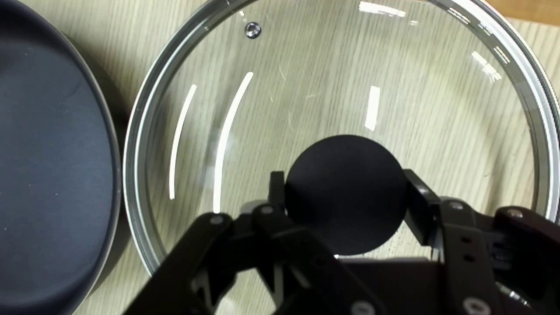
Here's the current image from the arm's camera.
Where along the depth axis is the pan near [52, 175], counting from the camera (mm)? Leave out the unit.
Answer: 281
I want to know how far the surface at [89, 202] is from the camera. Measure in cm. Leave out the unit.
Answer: 27.7
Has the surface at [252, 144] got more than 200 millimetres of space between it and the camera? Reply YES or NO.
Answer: YES.
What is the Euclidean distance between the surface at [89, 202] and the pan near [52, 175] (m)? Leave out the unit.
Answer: 0.042
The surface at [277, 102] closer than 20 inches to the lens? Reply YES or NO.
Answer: YES.
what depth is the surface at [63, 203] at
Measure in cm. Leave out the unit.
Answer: 28.0
